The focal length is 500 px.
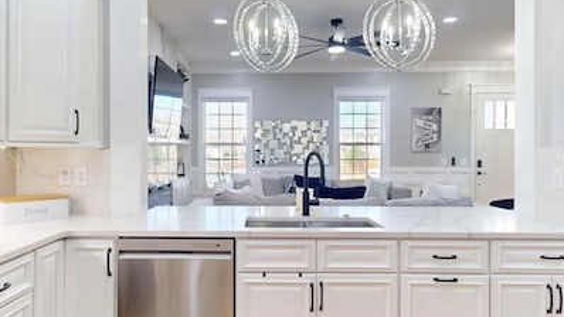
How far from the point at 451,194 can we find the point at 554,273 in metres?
3.25

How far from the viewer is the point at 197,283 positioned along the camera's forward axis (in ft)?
8.27

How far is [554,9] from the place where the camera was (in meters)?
3.14

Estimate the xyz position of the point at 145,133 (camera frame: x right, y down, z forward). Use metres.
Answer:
(-0.88, -0.16, 3.15)

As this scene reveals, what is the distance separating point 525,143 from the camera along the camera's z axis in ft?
10.6

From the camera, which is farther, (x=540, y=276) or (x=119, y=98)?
(x=119, y=98)

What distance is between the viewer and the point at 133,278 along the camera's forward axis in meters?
2.51

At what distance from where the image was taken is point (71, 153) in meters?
3.08

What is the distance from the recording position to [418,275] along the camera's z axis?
2552 mm

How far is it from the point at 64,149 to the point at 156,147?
264cm

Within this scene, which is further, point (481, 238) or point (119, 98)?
point (119, 98)

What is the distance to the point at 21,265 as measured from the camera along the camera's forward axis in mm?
2082

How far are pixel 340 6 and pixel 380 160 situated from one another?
4.19 m

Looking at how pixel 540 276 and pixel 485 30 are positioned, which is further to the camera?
pixel 485 30

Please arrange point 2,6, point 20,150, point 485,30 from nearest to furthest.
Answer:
point 2,6, point 20,150, point 485,30

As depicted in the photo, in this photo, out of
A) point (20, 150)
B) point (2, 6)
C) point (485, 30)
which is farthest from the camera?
point (485, 30)

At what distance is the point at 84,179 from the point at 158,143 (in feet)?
8.37

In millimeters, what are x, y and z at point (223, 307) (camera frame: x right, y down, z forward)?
(-301, 758, 2529)

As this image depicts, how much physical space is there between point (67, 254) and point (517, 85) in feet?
9.58

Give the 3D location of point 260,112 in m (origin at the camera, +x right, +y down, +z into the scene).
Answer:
(-0.41, -0.83, 9.06)

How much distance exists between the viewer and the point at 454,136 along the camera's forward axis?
9319 mm

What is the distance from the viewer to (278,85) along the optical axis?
29.9ft

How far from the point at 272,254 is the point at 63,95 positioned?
144 centimetres
